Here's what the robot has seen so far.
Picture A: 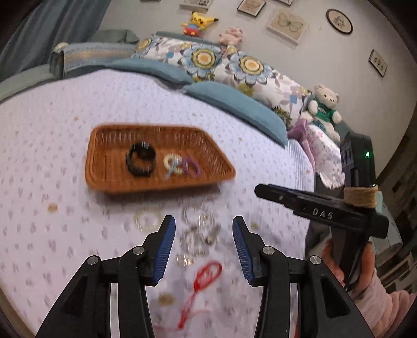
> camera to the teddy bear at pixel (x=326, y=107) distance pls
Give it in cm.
89.7 centimetres
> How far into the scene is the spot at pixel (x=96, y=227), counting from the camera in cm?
19.6 centimetres
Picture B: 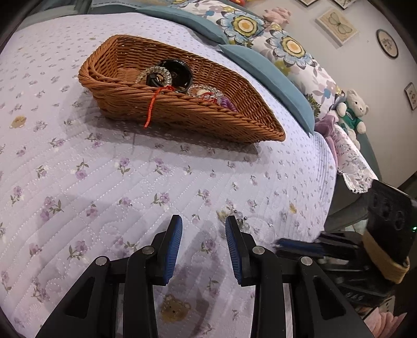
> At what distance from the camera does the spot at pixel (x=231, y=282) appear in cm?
12.0 centimetres
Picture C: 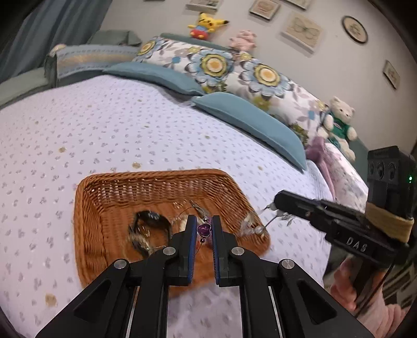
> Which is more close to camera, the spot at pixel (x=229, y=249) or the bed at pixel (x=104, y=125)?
the spot at pixel (x=229, y=249)
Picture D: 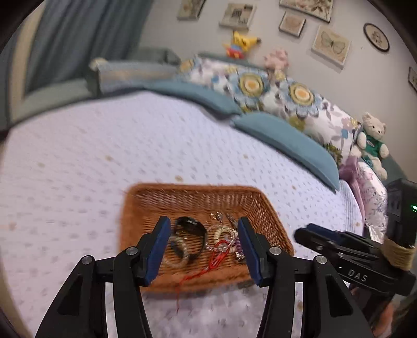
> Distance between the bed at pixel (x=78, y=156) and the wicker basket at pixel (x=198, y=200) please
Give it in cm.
36.2 centimetres
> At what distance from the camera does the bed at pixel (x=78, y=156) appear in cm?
34.9 centimetres
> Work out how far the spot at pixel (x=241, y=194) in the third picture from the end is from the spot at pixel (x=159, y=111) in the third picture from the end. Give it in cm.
13.2 centimetres
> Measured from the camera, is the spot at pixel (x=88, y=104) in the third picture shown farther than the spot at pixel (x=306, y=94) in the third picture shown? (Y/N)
N
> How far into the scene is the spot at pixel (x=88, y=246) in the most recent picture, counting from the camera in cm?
19.9 centimetres
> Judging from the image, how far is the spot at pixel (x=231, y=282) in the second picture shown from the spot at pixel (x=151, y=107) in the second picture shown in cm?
16.0 centimetres
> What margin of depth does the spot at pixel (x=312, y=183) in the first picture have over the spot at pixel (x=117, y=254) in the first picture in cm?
35.6 centimetres
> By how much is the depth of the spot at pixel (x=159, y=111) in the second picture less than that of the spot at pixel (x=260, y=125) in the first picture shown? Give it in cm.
62.4 centimetres
